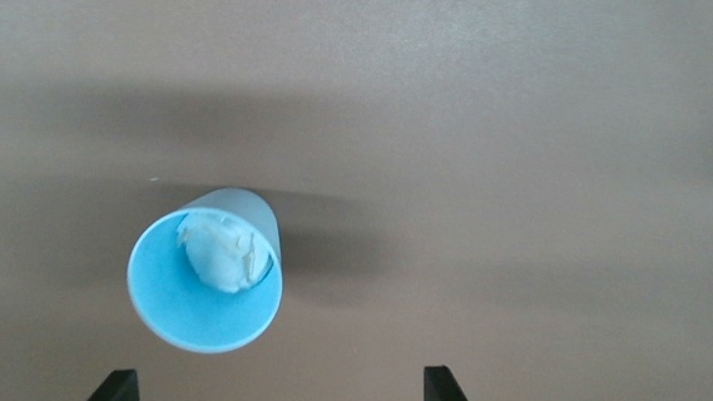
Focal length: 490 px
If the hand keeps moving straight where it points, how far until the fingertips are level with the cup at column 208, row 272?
About 134mm

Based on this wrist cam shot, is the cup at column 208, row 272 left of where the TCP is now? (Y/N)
Y

